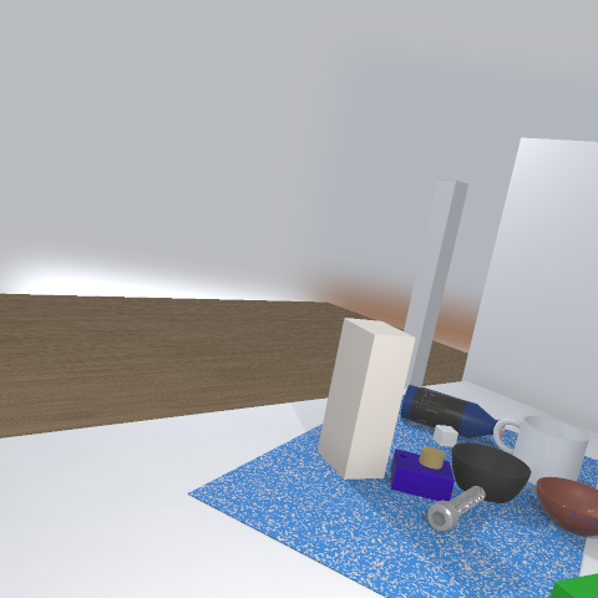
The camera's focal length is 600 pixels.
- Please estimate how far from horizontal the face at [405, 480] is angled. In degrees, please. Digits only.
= 90
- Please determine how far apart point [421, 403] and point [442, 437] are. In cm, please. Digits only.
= 7.8
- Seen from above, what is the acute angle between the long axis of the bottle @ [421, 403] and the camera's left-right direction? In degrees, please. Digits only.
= 21
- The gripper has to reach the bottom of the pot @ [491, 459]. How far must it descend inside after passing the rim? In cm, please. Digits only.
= 3.6
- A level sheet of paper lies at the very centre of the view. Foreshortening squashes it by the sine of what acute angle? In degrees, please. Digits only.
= 10
